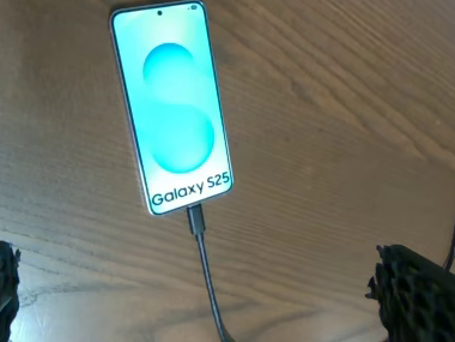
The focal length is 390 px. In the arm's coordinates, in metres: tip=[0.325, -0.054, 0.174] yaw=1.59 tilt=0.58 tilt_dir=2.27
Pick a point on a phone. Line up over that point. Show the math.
Phone: pixel (162, 43)
Where the gripper would land: (67, 154)
Gap right in the picture ≈ 0.062 m
Gap up in the picture ≈ 0.075 m
Picture right, in the arm's axes = (cos(yaw), sin(yaw)) = (cos(1.59), sin(1.59)) = (-0.019, 1.000)
Picture up, in the arm's axes = (-sin(yaw), cos(yaw)) = (-1.000, -0.019)
Move = gap right * picture right + gap up * picture up = 0.062 * (-0.019, 1.000) + 0.075 * (-1.000, -0.019) = (-0.076, 0.061) m
Goal = tip + move = (0.325, -0.054) + (-0.076, 0.061) = (0.249, 0.007) m
Distance to move = sqrt((-0.076)^2 + 0.061^2) = 0.097 m
Lined up before the move (within 0.02 m)? 0.097 >= 0.02, so no
